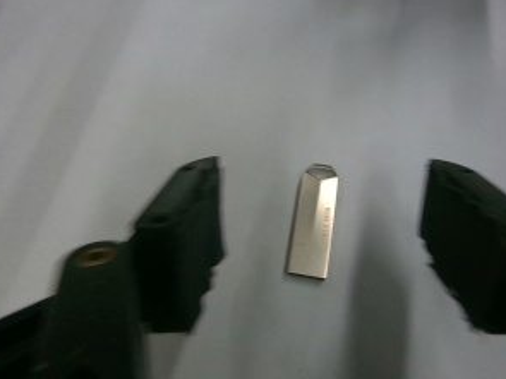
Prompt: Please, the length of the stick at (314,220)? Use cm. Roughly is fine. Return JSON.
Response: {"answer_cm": 4}

